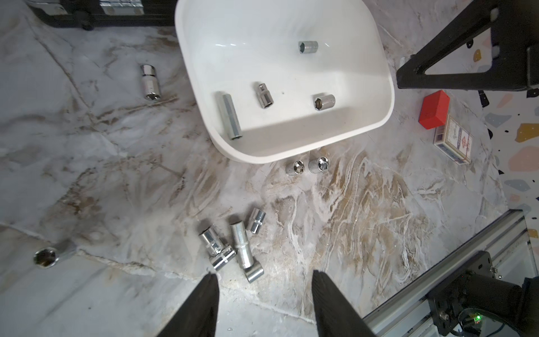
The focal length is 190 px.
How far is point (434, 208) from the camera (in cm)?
35.6
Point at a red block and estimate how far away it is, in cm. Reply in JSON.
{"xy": [433, 117], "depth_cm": 34.0}
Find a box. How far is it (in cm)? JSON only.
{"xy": [453, 139], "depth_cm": 36.6}
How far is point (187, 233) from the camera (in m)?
0.204
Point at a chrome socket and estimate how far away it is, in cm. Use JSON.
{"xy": [257, 216], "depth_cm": 21.9}
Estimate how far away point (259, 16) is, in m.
0.217
